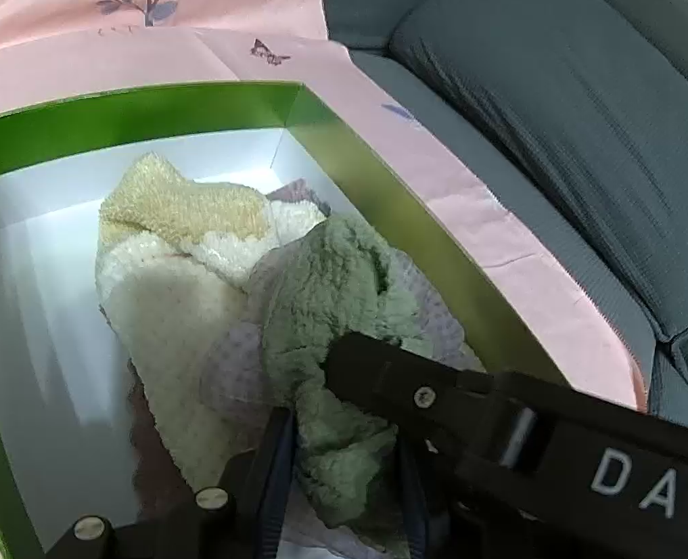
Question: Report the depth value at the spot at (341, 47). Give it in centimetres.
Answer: 55.7 centimetres

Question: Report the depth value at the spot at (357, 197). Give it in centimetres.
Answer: 22.0 centimetres

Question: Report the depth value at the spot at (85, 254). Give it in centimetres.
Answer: 18.8 centimetres

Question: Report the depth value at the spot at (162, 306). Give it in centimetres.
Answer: 14.7 centimetres

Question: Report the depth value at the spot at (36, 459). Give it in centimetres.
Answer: 12.5 centimetres

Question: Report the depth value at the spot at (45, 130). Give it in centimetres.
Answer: 15.9 centimetres

